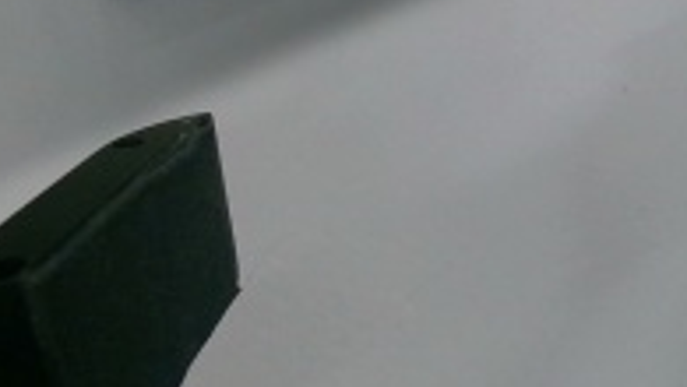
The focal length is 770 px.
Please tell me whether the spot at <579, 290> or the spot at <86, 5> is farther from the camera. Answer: the spot at <86, 5>
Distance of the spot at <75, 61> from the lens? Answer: 23.5 centimetres
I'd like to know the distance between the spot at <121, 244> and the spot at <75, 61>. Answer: 16.6 centimetres
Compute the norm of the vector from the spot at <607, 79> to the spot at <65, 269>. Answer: 17.8 centimetres
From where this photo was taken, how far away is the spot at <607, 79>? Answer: 21.5 centimetres
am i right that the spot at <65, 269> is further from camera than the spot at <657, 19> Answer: no
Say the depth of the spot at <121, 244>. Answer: 8.3 centimetres
